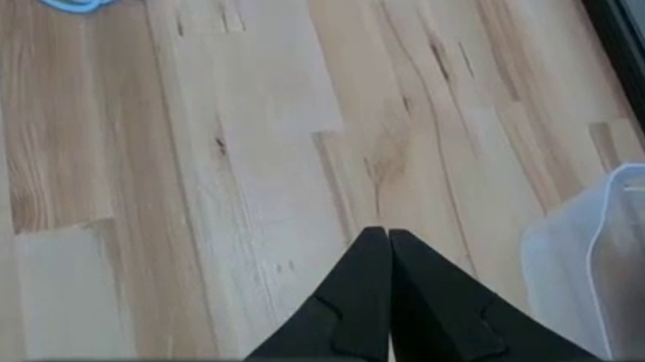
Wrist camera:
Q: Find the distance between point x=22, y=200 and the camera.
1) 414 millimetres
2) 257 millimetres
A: 2)
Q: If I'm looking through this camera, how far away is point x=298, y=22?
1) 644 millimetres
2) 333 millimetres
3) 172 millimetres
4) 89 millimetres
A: 2)
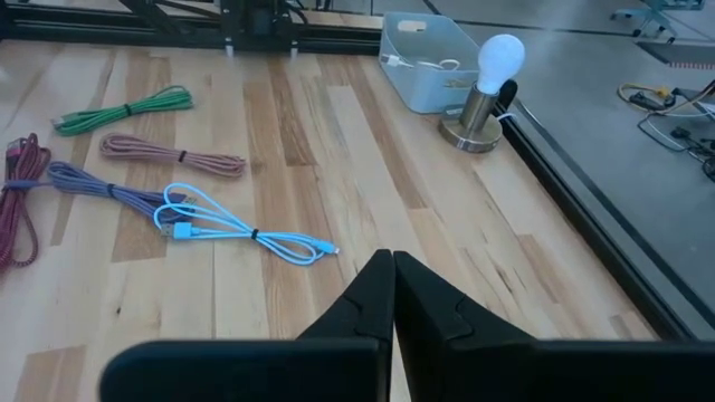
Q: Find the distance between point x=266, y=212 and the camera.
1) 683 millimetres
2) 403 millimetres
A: 2)
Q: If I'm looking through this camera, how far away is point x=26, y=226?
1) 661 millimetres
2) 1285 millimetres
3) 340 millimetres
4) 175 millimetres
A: 3)
